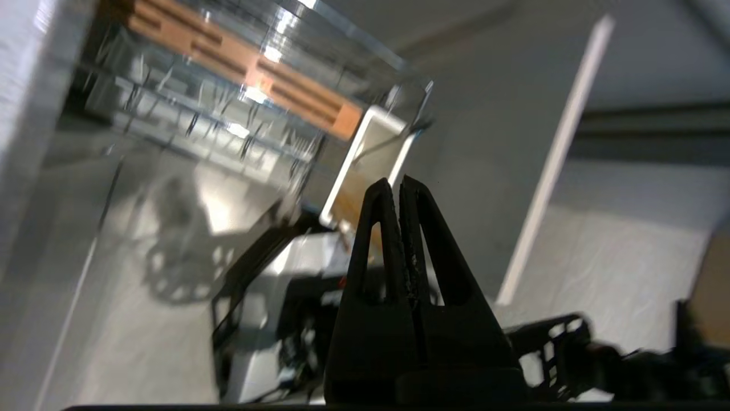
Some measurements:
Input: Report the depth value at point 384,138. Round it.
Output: around 52 cm
